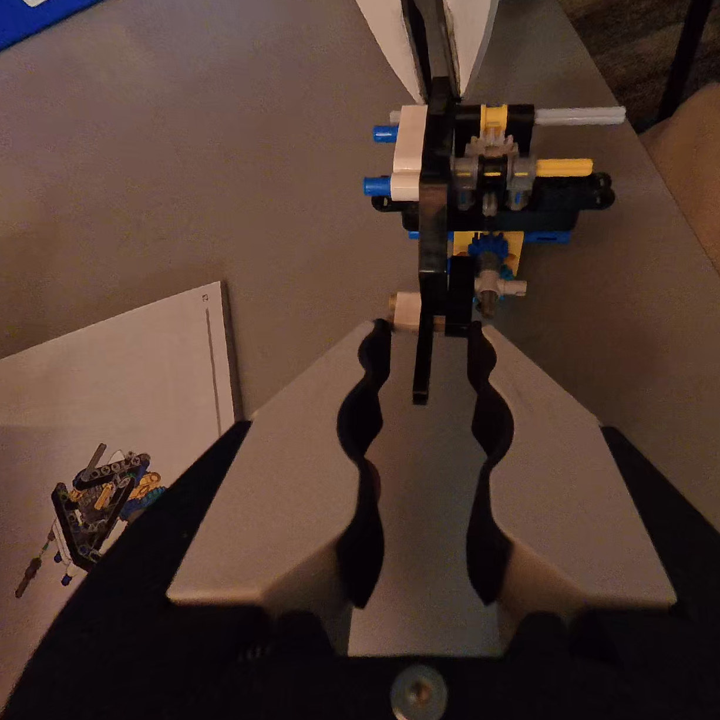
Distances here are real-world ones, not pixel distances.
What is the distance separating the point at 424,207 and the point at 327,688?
11.4 centimetres

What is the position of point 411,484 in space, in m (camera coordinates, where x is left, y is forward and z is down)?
(-0.020, 0.168, 0.045)

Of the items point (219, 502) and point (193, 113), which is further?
point (193, 113)

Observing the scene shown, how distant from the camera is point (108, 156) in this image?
28.8 centimetres

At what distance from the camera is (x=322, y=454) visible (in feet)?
0.29

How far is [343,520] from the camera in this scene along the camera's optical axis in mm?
74

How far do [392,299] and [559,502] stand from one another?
89mm

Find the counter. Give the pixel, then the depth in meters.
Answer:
[169,175], 0.267 meters

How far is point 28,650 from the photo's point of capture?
0.636 ft

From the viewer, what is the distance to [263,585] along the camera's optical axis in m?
0.07

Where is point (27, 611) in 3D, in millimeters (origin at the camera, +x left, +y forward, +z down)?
(125, 200, 98)

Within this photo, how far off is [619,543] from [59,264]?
0.29 meters

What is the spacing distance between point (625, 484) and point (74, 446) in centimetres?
22.1

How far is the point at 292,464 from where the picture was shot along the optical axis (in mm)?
86

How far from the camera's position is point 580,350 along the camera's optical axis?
16.3 centimetres

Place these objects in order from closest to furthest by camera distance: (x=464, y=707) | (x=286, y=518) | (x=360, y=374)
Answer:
(x=464, y=707), (x=286, y=518), (x=360, y=374)

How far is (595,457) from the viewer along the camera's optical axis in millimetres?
80

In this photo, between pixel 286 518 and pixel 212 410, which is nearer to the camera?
pixel 286 518

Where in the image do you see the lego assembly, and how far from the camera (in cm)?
(474, 188), 13.4 cm
